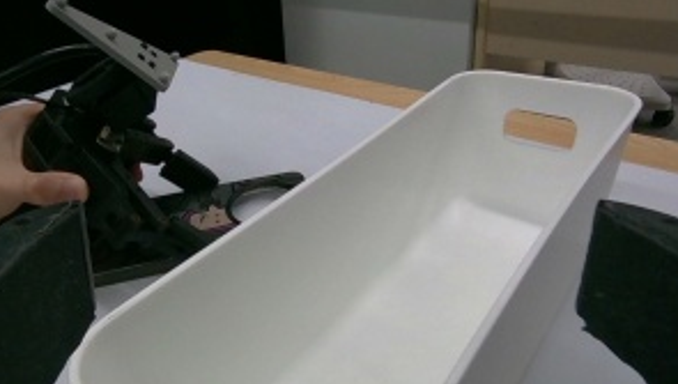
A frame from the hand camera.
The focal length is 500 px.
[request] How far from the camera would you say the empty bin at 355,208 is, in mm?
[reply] 252
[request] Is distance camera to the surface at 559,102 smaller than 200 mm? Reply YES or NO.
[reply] NO
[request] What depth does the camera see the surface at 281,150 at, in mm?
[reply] 446
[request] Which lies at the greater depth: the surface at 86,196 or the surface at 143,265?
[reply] surface at 143,265
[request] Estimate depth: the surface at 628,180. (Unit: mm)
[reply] 375
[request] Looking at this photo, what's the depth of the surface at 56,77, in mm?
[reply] 1146
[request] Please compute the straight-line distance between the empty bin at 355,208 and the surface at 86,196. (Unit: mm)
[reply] 147
